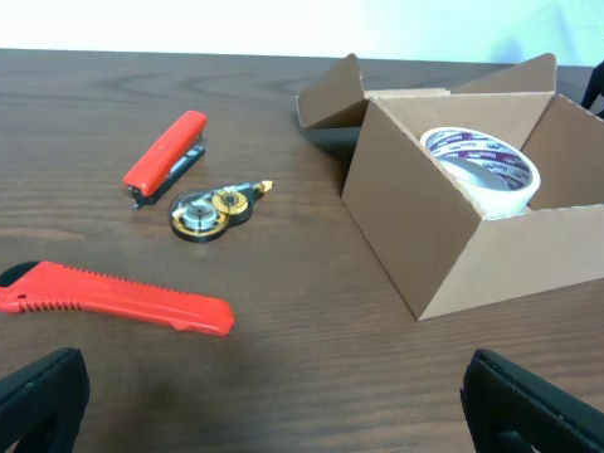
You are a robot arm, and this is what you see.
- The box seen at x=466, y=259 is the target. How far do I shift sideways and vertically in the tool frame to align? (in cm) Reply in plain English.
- Aligning the claw with the box seen at x=466, y=259 in the gripper's frame takes 11.5 centimetres right and 5.1 centimetres down.
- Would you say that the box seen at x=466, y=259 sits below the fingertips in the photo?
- No.
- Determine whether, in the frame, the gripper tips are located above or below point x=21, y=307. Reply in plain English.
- In the frame, the gripper tips are below point x=21, y=307.
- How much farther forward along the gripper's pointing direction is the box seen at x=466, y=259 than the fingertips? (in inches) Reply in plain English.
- The along-axis distance from the fingertips to the box seen at x=466, y=259 works out to 5.4 inches.
